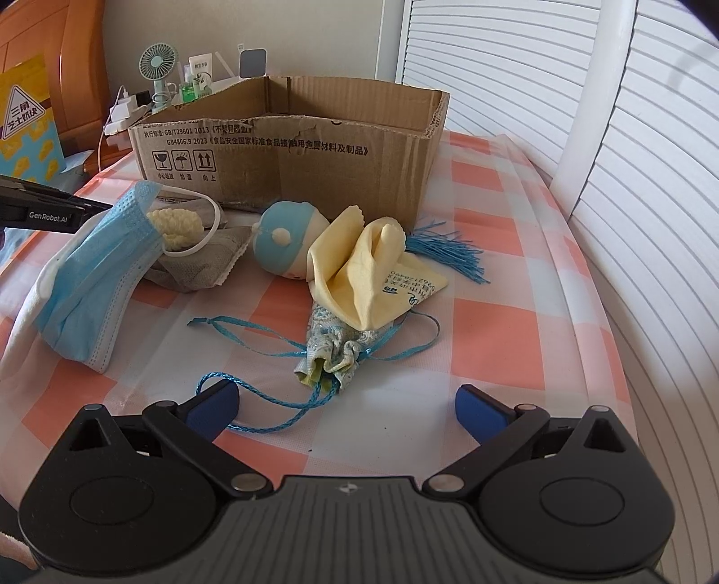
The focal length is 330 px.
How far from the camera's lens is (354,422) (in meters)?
0.144

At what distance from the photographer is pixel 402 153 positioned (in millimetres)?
187

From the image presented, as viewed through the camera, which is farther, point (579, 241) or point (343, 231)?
point (579, 241)

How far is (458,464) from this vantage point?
0.203ft

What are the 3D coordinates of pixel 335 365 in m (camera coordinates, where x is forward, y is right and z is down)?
(0.149, -0.005, 0.026)

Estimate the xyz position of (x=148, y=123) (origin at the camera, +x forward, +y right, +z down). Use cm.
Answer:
(23.5, -18.5, -17.1)

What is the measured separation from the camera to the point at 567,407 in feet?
0.481

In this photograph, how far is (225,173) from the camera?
0.758ft

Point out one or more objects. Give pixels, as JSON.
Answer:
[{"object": "blue cord", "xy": [290, 405]}]

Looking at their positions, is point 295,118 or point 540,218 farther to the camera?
point 540,218

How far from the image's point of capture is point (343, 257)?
170 millimetres

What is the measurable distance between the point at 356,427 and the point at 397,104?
1.290 ft

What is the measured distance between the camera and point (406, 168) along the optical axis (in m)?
0.193

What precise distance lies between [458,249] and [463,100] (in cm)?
53.7

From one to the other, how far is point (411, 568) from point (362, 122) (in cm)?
46.2

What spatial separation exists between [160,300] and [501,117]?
0.572m

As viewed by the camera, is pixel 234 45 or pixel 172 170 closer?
pixel 172 170

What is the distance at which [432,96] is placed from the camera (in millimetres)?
350
